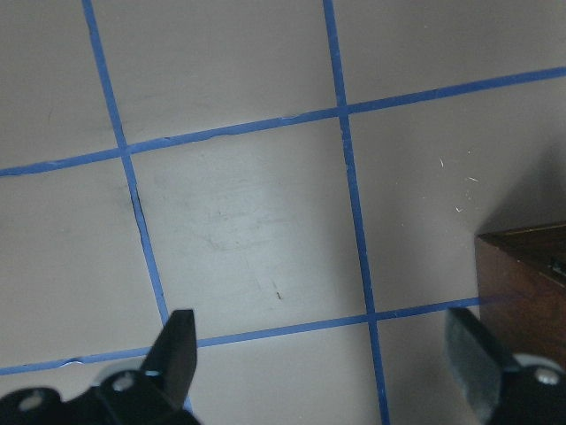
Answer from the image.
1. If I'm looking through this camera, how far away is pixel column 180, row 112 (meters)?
0.433 m.
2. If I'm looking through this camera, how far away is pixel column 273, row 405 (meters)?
0.480 m.
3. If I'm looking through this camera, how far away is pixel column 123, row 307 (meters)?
0.466 m.
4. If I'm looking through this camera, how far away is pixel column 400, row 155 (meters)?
0.436 m.
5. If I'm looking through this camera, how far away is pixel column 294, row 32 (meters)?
0.420 m.
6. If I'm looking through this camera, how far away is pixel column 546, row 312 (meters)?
0.350 m.
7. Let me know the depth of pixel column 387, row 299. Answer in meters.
0.458 m.
